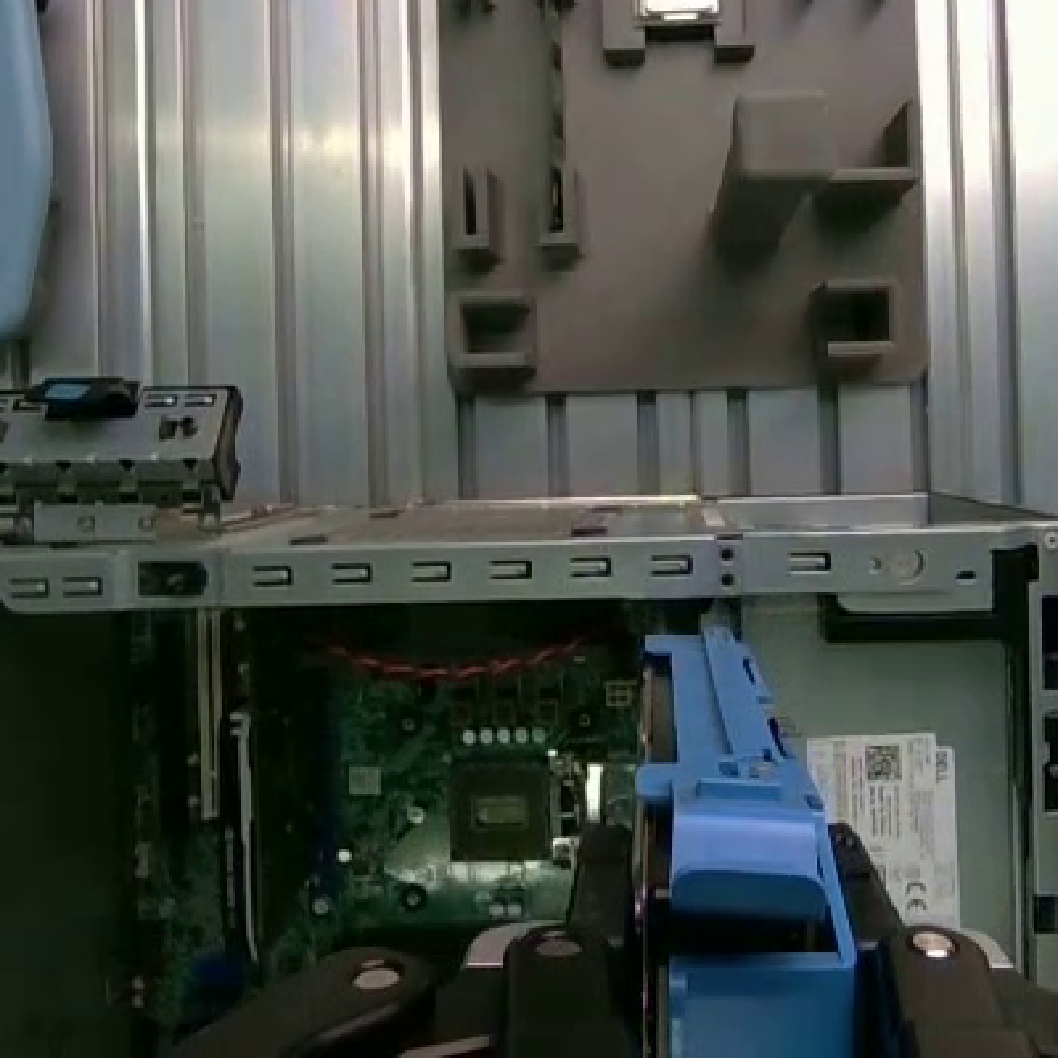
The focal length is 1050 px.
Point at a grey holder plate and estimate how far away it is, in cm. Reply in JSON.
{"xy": [686, 199], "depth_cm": 44.9}
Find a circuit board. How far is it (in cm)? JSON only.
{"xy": [384, 778], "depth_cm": 44.0}
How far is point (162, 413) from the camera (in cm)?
33.2
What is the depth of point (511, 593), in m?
0.286
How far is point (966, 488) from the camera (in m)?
0.456
